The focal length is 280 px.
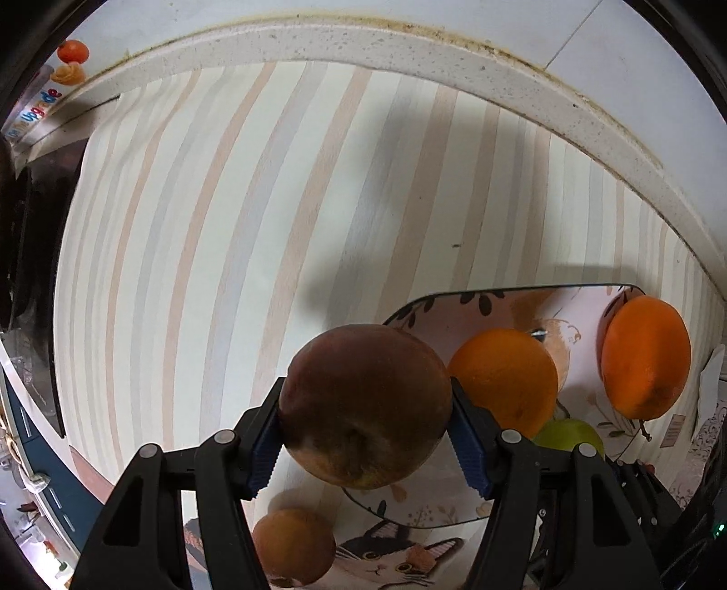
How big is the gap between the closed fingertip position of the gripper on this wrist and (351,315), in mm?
46

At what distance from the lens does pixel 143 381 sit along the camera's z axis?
0.169 meters

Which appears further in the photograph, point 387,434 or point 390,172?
point 390,172

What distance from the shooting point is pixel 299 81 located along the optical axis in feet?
0.506

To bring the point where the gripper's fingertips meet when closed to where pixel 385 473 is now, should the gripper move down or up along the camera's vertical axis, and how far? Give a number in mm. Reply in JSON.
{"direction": "down", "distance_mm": 20}

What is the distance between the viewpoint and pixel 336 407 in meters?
0.078

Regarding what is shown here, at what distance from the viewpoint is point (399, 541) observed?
0.173 metres

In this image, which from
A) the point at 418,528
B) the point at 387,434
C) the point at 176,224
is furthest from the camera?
the point at 176,224

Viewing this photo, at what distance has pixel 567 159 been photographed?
15.4 cm

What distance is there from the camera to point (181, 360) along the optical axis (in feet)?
0.548

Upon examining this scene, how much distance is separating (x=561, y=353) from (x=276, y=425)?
0.179m

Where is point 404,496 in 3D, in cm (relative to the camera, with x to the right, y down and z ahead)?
(2.6, 12.4, 15.2)

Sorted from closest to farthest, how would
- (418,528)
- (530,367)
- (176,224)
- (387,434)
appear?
(387,434)
(530,367)
(418,528)
(176,224)

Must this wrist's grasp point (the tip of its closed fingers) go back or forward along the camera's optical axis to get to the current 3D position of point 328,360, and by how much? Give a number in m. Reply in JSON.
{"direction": "back", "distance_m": 0.047}

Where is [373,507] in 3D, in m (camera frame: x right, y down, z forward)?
(0.005, 0.124, 0.141)

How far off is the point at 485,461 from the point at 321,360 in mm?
58

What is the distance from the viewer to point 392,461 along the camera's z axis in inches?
3.13

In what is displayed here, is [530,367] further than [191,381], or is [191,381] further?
[191,381]

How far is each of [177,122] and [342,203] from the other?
0.567ft

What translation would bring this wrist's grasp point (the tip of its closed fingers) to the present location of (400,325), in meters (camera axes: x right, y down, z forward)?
(0.017, -0.026, 0.007)

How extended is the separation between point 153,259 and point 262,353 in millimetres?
115

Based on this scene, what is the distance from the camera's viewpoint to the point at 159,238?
16.2 cm

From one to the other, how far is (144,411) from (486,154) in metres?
0.333

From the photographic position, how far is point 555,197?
15.7 cm

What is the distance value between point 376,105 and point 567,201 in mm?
155

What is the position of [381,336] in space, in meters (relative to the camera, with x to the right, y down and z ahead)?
(0.005, 0.009, 0.091)
